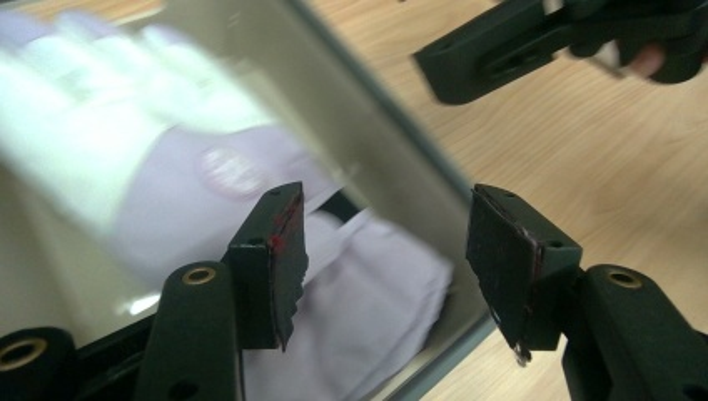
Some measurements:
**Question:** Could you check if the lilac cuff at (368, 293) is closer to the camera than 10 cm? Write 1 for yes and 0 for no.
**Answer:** 0

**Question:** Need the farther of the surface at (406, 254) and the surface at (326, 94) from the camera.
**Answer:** the surface at (326, 94)

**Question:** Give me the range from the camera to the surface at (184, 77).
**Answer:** around 18.7 cm

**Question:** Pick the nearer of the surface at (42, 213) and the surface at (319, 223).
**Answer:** the surface at (319, 223)

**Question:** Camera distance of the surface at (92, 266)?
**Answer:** around 20.8 cm

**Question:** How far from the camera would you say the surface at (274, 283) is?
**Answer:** around 7.5 cm

